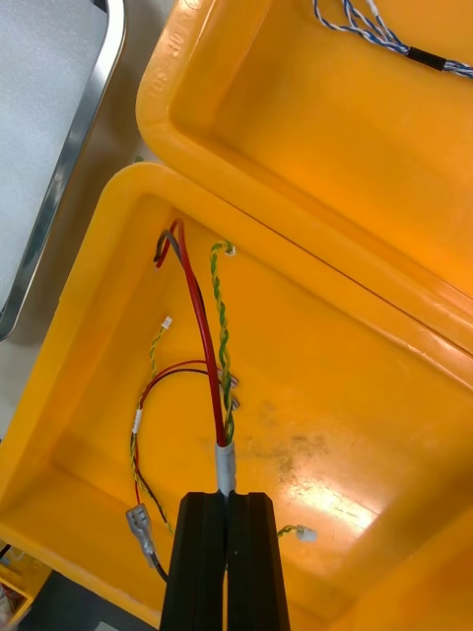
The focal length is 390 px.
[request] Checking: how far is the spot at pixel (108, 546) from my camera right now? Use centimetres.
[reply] 31.3 centimetres
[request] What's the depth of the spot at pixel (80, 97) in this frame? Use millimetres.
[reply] 230 millimetres
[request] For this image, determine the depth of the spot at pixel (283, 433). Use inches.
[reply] 11.5 inches
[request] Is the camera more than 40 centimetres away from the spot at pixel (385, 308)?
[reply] nope
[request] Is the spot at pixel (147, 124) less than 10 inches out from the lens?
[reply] yep
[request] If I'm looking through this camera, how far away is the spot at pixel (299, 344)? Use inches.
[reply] 10.5 inches
